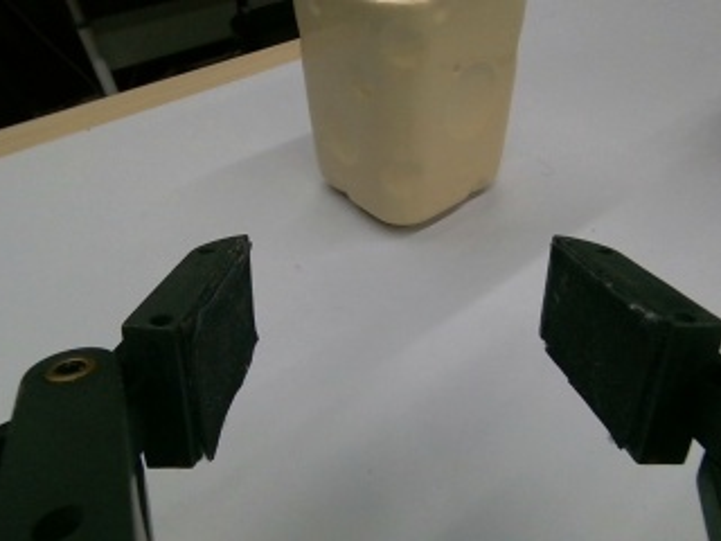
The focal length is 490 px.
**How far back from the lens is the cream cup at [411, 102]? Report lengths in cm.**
Somewhere near 20 cm.

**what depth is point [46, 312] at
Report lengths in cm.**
Roughly 23 cm.

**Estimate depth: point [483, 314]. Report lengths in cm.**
That's 21 cm.

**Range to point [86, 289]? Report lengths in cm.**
Point [86, 289] sits about 24 cm away.

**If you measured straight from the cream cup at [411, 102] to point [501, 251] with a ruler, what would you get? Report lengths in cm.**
Around 8 cm.

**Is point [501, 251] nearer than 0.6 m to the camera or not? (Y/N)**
Y

